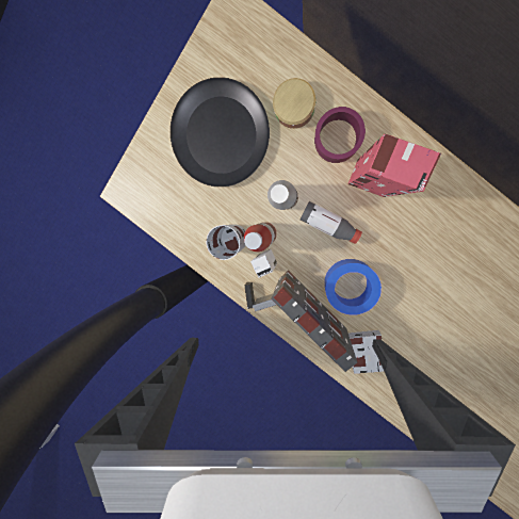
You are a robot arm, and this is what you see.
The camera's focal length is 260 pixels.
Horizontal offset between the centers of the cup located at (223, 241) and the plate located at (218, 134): 22 cm
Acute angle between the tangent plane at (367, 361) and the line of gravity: 90 degrees
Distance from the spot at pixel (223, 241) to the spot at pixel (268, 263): 15 cm
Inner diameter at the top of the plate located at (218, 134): 22 cm
